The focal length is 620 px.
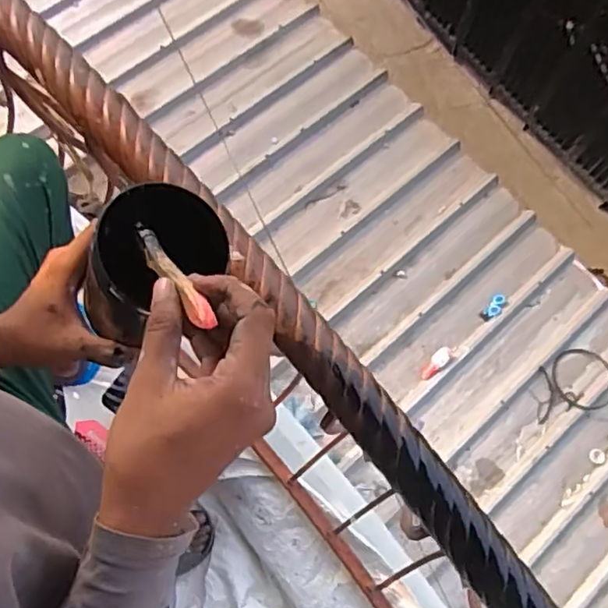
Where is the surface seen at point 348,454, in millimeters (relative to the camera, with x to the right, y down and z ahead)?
(178, 608, 2421)

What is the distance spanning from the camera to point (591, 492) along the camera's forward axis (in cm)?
251.9

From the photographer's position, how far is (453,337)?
274.1cm

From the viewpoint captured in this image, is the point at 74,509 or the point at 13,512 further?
the point at 74,509

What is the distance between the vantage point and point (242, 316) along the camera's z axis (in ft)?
1.04

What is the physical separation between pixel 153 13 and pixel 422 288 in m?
1.54

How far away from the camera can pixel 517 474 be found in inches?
97.30

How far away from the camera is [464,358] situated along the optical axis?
268.1 cm

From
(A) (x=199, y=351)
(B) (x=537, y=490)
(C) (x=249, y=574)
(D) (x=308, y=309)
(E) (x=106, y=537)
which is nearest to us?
(E) (x=106, y=537)

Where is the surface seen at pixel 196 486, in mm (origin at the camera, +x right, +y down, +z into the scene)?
(-56, 96, 309)

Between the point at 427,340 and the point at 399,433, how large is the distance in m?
2.24

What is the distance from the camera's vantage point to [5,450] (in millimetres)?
346

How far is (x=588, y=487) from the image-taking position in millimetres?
2523

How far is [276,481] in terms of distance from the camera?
124.7 centimetres

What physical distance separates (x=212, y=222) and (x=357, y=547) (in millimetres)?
981

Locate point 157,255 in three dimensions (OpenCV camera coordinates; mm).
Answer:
(-88, -26, 377)

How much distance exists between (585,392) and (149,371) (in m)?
2.73

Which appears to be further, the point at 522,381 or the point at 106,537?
the point at 522,381

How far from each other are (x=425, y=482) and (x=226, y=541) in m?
0.91

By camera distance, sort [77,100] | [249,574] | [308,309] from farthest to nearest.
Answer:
[249,574], [77,100], [308,309]

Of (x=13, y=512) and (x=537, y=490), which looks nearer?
(x=13, y=512)

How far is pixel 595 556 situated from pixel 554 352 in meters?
0.85

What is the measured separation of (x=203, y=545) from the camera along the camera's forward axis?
1284 mm
